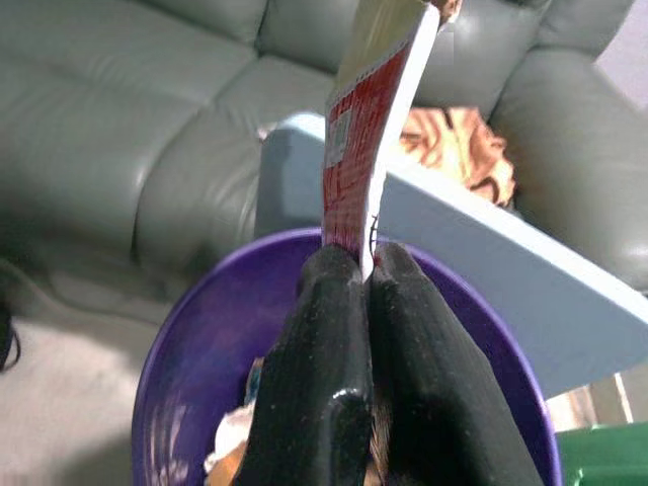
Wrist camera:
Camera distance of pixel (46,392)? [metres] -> 0.721
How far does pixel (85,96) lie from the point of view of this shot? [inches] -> 22.8
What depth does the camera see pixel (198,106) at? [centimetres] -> 65.2
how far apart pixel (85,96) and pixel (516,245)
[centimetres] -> 59.1
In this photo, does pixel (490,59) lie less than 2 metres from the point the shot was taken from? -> yes
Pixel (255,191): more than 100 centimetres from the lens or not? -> no
